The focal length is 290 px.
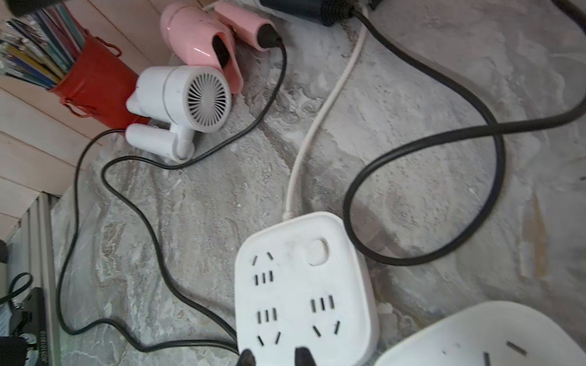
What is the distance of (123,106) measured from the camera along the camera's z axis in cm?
40.4

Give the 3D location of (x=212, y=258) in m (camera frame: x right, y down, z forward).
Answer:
(-0.081, 0.070, 0.275)

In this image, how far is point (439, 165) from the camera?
0.699 ft

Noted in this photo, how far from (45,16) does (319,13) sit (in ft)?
1.002

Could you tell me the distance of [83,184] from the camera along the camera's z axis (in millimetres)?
464

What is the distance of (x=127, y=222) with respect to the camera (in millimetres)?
365

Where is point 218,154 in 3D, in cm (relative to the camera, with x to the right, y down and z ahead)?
(-8.9, -3.0, 33.3)

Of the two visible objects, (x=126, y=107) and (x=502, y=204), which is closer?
(x=502, y=204)

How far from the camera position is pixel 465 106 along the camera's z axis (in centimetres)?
22.3

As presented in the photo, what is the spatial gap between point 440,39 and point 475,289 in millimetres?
190

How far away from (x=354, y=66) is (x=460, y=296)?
207 mm

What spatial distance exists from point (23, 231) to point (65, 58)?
0.362 metres

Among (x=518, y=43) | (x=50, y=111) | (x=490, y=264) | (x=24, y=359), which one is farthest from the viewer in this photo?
(x=50, y=111)

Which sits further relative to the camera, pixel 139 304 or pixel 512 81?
pixel 139 304

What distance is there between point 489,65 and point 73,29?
1.441 feet

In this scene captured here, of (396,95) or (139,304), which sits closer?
(396,95)

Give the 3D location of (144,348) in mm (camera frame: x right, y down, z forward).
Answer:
(-147, 153, 265)

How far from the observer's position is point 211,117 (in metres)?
0.330

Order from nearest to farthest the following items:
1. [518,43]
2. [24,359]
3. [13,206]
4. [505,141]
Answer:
[505,141], [518,43], [24,359], [13,206]

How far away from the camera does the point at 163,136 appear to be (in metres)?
0.341

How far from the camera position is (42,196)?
52.7 cm

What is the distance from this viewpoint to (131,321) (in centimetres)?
29.2

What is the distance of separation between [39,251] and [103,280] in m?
0.207
